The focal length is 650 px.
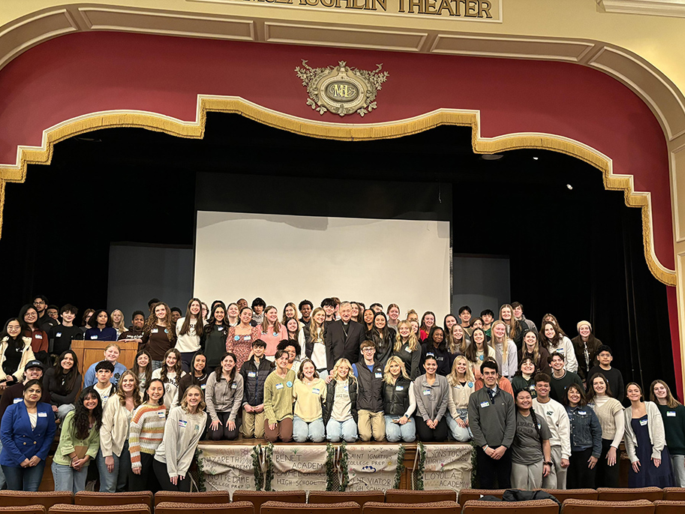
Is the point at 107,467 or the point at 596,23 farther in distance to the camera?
the point at 596,23

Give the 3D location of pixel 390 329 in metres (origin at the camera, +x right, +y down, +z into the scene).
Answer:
(0.54, 0.81, 7.34)

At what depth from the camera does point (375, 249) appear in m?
9.93

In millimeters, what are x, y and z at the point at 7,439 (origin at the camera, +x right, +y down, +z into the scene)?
(-2580, 1402, 5012)

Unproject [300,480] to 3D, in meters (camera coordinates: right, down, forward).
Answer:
(-0.38, 2.04, 5.94)

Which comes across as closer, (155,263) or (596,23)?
(596,23)

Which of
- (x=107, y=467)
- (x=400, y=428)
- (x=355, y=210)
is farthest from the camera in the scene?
(x=355, y=210)

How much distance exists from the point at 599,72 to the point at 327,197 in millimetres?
4233

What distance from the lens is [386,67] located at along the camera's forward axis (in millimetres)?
7165

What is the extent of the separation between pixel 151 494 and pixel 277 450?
6.70 feet

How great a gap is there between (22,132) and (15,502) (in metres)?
4.10

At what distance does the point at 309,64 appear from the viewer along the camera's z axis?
23.3ft

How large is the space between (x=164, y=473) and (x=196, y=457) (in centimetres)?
49

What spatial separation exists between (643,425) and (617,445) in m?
0.30

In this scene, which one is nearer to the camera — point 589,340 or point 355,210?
point 589,340

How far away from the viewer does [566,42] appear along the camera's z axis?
6.92 m

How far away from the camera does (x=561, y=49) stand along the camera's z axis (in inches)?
279

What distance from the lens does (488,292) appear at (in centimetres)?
1203

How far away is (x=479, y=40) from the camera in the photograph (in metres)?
6.90

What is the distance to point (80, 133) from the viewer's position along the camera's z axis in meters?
6.77

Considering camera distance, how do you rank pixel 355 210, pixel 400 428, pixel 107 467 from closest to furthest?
pixel 107 467 → pixel 400 428 → pixel 355 210

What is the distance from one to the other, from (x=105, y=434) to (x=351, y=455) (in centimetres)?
217

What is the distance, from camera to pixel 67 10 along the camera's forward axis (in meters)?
6.46
